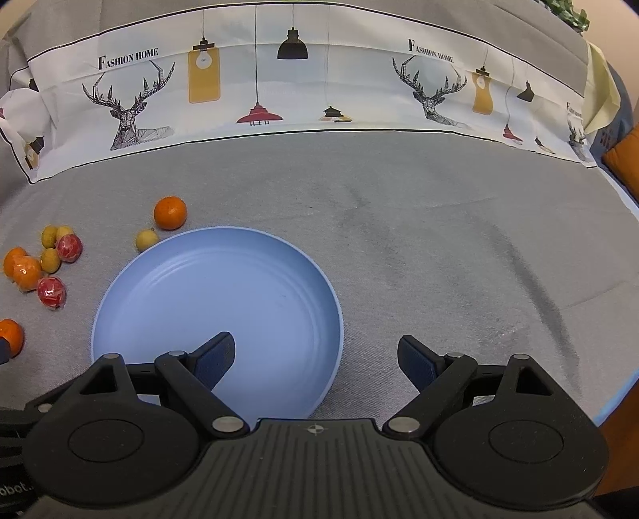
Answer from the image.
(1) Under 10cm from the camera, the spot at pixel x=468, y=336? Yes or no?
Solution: No
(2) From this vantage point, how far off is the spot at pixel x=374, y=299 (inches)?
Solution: ~10.1in
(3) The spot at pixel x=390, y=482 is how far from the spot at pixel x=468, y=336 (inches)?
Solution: ~9.1in
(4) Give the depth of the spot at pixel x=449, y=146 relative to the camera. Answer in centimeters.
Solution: ~47.0cm
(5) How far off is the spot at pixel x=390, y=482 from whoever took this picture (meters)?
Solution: ~0.041m
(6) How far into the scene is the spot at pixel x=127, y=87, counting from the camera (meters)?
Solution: ~0.410m
